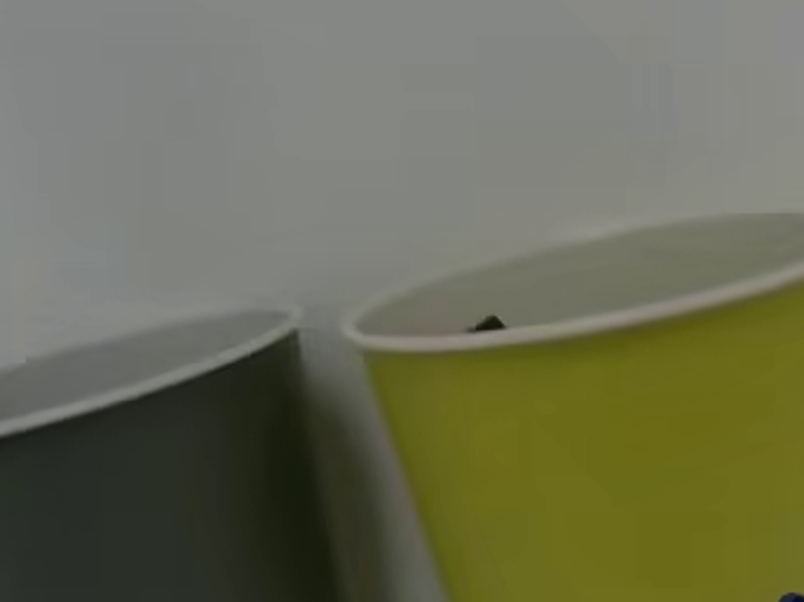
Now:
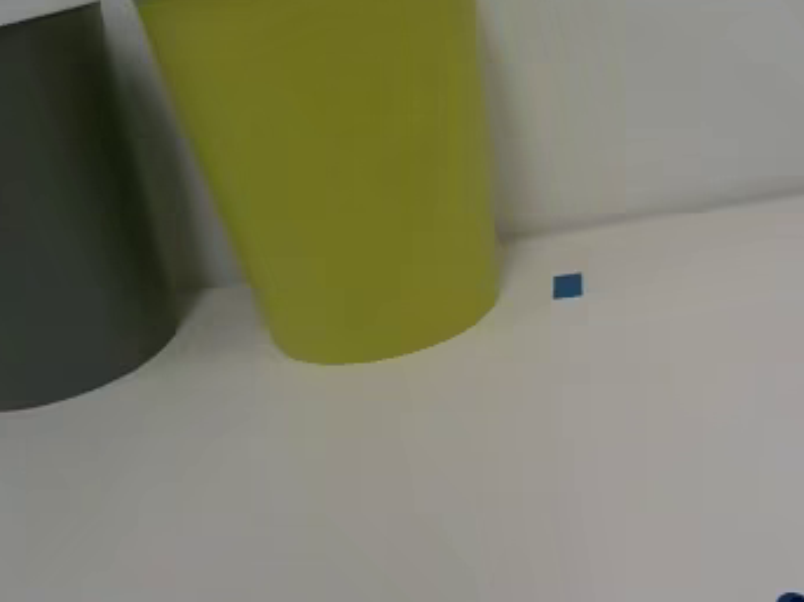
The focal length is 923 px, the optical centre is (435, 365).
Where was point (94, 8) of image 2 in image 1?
[290, 340]
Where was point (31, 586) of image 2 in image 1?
out of view
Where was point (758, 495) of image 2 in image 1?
out of view
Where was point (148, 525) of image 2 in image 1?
out of view
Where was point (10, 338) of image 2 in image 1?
out of view
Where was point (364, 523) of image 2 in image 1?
out of view
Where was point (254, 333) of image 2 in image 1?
out of view
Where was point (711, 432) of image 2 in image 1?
out of view
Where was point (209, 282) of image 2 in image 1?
out of view
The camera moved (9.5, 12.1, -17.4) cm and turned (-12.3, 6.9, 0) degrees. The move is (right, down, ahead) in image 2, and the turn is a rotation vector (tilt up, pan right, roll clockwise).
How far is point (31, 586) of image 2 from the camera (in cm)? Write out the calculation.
In image 1: out of view, so can't triangulate
Depth ≈ 41.8 cm
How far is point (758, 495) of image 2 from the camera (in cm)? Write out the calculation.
In image 1: out of view, so can't triangulate
Depth ≈ 37.6 cm
